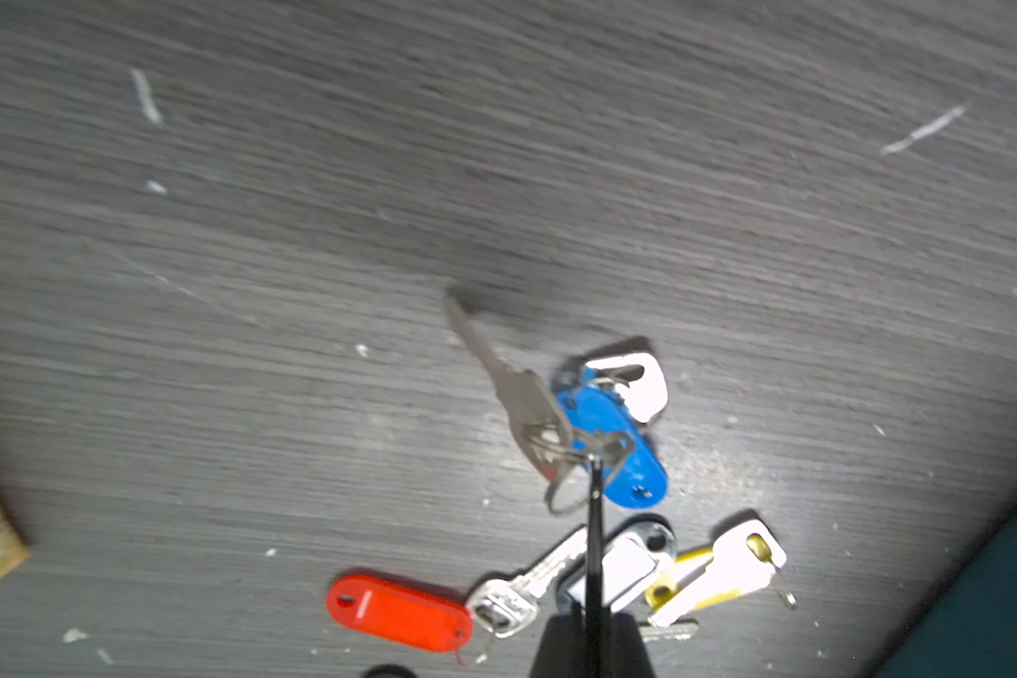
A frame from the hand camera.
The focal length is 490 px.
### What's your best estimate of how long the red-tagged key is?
roughly 49 mm

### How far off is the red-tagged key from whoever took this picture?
roughly 164 mm

